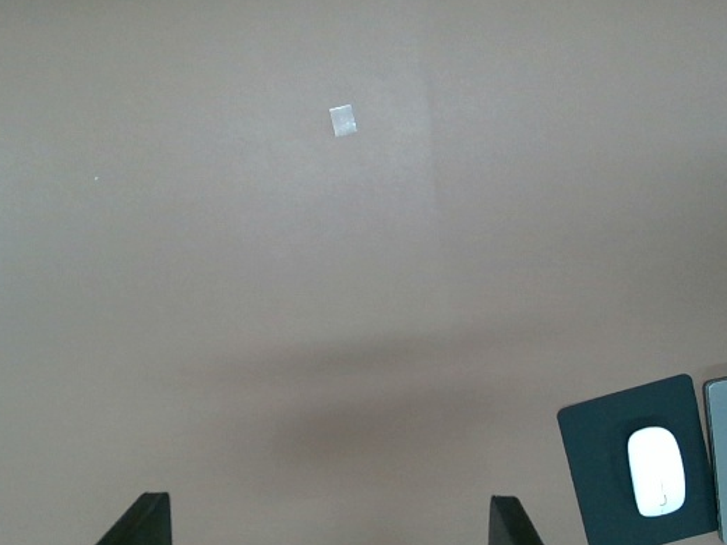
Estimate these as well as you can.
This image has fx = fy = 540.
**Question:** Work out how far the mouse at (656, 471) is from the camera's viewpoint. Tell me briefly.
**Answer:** Close to 610 millimetres.

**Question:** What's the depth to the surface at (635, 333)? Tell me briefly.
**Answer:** Its depth is about 612 millimetres.

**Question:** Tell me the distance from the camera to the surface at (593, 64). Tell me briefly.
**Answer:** It's about 584 millimetres away.

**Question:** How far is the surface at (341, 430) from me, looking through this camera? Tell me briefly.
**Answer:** About 628 millimetres.

